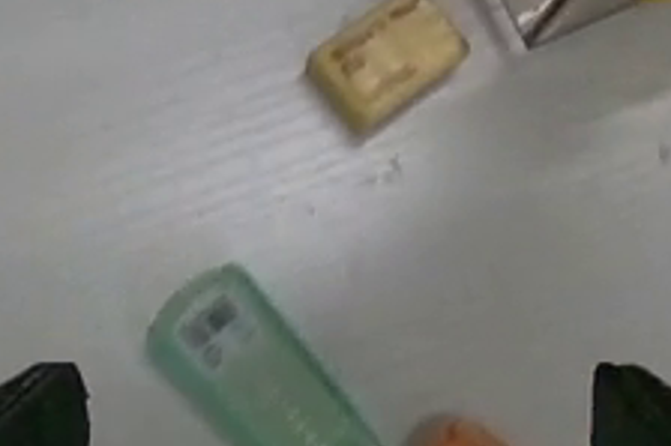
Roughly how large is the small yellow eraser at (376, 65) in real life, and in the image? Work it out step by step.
Physical size ≈ 3.5 cm
Edge pixels: (330, 100), (446, 15)
Size in the image = √((446 - 330)² + (100 - 15)²) = 144 px
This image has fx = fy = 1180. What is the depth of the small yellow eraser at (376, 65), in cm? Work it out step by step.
Distance from the camera = focal length · physical size / size in the image = 1180 · 3.5 / 144 = 28.7 cm
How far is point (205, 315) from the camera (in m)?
0.255
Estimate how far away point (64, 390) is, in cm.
14.4
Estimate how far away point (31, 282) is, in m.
0.265
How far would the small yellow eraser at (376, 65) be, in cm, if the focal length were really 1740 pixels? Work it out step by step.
Distance from the camera = focal length · physical size / size in the image = 1740 · 3.5 / 144 = 42.3 cm
